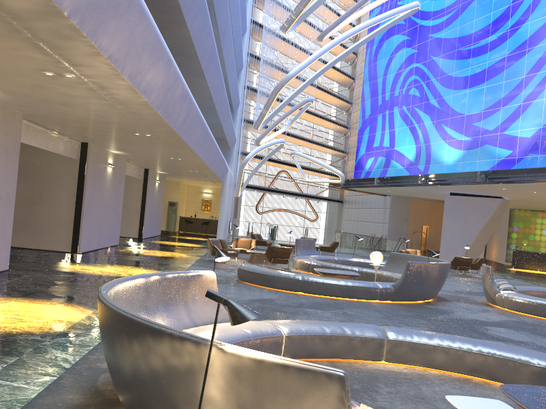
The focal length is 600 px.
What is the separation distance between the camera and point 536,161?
27566 millimetres

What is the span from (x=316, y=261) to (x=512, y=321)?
732cm

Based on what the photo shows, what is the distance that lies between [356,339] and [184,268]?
10156 mm

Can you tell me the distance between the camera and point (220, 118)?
28358 mm

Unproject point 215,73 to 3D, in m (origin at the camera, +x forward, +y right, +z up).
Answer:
(20.76, -1.98, 4.53)

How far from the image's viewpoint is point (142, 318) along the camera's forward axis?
12.6ft

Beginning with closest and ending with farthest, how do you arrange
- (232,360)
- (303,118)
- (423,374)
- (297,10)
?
(232,360) < (423,374) < (297,10) < (303,118)

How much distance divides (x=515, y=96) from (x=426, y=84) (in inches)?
316

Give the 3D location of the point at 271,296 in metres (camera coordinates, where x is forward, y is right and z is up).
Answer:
(12.87, -0.02, -1.97)

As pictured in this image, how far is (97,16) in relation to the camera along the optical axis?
6.40 m

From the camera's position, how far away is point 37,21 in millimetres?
6004

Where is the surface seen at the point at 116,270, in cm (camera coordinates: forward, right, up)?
(1486, -389, -165)

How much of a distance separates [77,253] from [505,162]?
20803mm

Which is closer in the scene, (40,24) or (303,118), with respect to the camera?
(40,24)

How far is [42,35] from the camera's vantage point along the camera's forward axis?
6.53m

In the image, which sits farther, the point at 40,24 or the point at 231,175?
the point at 231,175

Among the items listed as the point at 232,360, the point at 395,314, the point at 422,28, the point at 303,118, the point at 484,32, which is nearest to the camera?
the point at 232,360

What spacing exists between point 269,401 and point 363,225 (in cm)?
5334

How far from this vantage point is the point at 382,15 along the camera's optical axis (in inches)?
1115

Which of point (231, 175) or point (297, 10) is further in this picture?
point (231, 175)

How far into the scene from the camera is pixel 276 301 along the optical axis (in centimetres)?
1212

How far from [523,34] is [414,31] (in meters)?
10.2

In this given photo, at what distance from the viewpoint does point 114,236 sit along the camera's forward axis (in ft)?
74.6
